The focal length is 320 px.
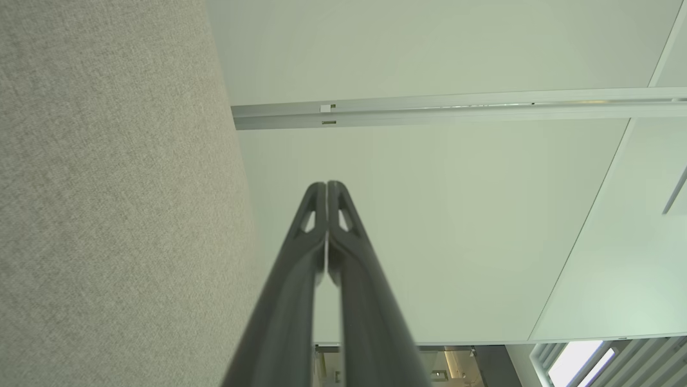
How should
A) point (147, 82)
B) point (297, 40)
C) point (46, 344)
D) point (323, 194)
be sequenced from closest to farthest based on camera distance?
point (323, 194) → point (46, 344) → point (147, 82) → point (297, 40)

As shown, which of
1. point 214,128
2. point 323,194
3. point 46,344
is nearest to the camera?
point 323,194

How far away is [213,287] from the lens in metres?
0.326

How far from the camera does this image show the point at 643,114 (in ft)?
2.334

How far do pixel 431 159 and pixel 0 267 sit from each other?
0.781 metres

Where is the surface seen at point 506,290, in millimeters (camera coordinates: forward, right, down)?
(1066, 528, 312)

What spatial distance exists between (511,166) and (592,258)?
18.44 inches

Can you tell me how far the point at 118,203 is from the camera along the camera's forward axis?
0.620 ft

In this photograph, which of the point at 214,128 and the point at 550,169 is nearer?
the point at 214,128

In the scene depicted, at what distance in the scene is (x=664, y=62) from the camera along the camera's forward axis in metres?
0.657

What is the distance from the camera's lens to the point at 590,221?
2.997 feet

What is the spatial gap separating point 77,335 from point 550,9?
82.0cm

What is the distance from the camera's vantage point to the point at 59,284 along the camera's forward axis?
150 mm

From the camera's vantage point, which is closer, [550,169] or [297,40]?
[297,40]

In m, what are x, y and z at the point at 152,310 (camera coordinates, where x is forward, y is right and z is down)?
(0.226, -0.143, 0.089)

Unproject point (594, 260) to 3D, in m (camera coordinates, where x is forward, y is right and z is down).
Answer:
(0.999, 0.762, 0.203)

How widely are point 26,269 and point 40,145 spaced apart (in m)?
0.060

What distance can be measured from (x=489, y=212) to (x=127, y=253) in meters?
0.878

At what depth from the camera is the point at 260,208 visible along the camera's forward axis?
0.913 m

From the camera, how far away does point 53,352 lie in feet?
0.483

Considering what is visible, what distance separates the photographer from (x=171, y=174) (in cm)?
24.9

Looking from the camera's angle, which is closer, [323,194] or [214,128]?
[323,194]

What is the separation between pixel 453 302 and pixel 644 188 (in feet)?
2.024
